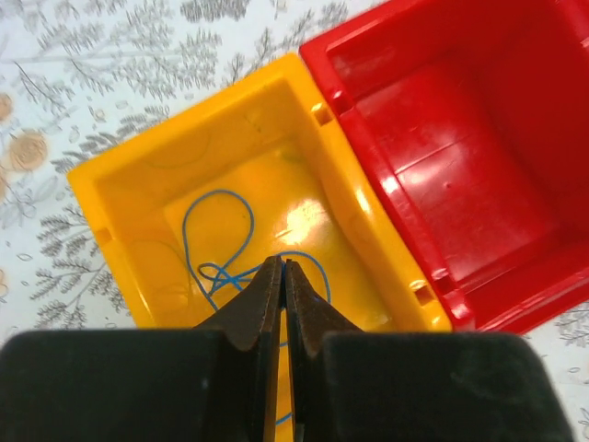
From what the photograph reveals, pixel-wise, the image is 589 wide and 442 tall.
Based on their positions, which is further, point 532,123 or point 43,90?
point 43,90

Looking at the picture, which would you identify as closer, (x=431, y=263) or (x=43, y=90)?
(x=431, y=263)

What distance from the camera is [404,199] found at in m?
0.15

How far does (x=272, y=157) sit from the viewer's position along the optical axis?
0.24 metres

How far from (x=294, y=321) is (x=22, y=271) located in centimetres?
24.0

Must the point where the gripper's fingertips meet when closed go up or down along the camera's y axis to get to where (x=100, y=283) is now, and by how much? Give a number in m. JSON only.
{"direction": "down", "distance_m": 0.021}

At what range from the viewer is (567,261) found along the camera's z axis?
0.640 feet

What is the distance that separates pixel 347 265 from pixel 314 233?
0.03 meters

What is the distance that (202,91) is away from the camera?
0.24 metres

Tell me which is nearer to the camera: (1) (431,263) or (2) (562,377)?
(1) (431,263)

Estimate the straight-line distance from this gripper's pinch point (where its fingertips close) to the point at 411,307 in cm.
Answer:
5.7

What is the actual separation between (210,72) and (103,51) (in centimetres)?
7.9

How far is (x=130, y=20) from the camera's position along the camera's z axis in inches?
9.92

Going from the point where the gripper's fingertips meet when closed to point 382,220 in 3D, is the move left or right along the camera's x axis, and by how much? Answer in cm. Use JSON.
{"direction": "right", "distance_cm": 4.2}

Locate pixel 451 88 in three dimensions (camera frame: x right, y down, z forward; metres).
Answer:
(0.107, -0.089, 0.234)

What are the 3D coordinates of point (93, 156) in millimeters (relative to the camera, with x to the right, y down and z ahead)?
(-133, -47, 245)

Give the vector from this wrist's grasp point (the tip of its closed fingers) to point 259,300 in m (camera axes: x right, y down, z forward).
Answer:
(-0.006, 0.002, -0.053)

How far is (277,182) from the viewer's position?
9.27 inches

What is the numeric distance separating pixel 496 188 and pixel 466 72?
78 mm

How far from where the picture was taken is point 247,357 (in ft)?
0.14

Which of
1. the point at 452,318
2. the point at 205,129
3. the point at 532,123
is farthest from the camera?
the point at 532,123

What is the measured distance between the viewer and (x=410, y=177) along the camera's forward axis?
0.23 meters

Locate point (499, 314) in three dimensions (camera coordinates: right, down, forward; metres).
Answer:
(0.107, 0.045, 0.180)

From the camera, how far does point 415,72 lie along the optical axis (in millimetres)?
235

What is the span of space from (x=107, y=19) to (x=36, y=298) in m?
0.20

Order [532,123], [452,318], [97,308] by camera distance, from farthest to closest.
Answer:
[97,308], [532,123], [452,318]

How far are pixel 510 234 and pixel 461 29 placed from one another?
126 millimetres
